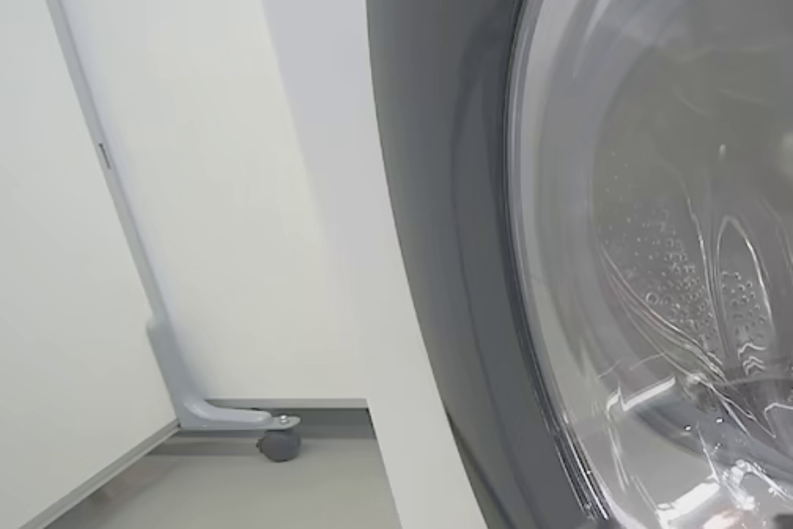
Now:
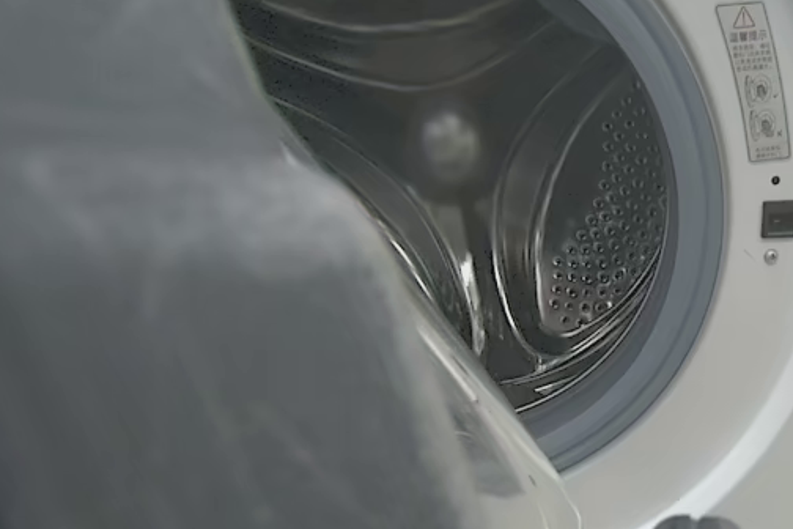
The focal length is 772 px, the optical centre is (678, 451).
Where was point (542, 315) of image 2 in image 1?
out of view
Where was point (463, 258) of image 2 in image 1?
out of view
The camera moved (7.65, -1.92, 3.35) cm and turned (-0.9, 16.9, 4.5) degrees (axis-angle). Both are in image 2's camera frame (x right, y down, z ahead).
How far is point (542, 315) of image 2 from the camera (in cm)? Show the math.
Same point in image 1: out of view, so can't triangulate
Depth ≈ 77.3 cm
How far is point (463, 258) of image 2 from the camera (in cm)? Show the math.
Same point in image 1: out of view, so can't triangulate
Depth ≈ 72.4 cm
